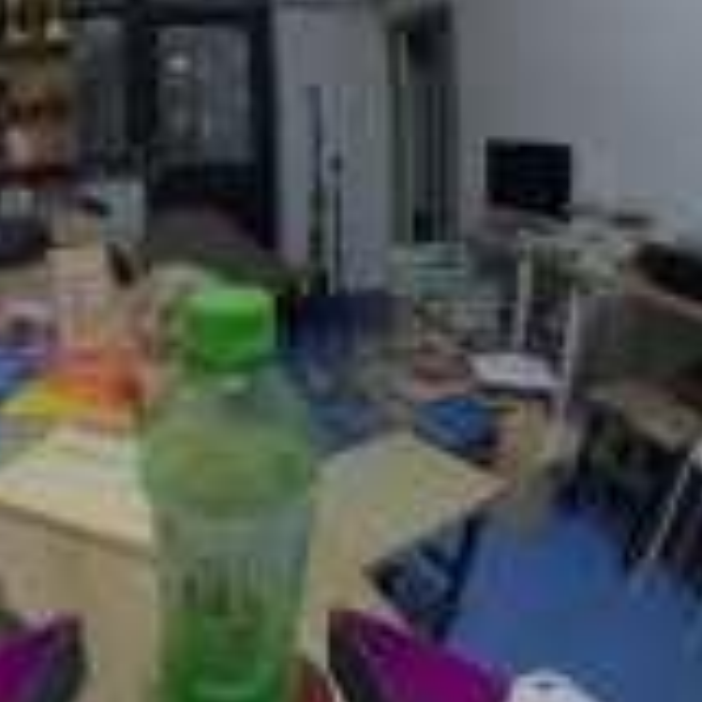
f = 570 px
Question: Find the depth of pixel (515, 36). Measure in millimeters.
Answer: About 2428 millimeters.

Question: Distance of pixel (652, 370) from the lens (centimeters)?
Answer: Looks like 214.4 centimeters.

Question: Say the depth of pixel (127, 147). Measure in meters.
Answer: Roughly 3.124 meters.

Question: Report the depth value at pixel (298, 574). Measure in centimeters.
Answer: Pixel (298, 574) sits about 19.6 centimeters away.

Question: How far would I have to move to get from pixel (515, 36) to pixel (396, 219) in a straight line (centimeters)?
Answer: Estimated: 190.2 centimeters.

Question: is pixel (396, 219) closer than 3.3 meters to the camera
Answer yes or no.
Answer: no

